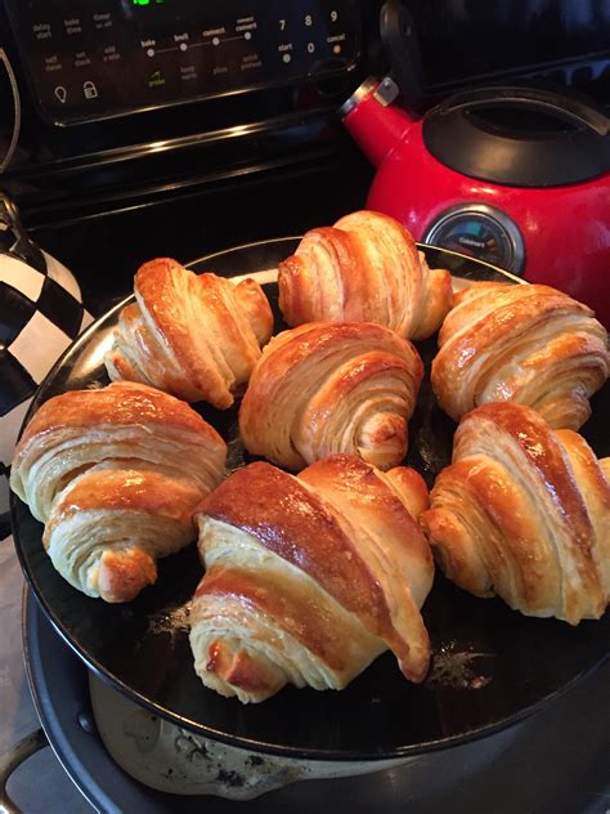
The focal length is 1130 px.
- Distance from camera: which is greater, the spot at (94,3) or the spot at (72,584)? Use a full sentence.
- Of the spot at (94,3) and the spot at (72,584), the one sitting further away is the spot at (94,3).
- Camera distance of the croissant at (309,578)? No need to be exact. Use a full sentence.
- Seen from the camera, the croissant at (309,578) lies at a depth of 0.47 meters.
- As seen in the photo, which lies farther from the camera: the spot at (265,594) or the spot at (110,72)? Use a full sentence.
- Comparing the spot at (110,72) and the spot at (265,594), the more distant object is the spot at (110,72).
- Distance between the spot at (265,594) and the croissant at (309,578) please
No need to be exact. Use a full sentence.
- Taking depth into account, the spot at (265,594) and the croissant at (309,578) are 0.02 meters apart.
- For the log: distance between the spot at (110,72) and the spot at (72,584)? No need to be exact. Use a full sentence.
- From the spot at (110,72) to the spot at (72,584) it is 0.32 meters.
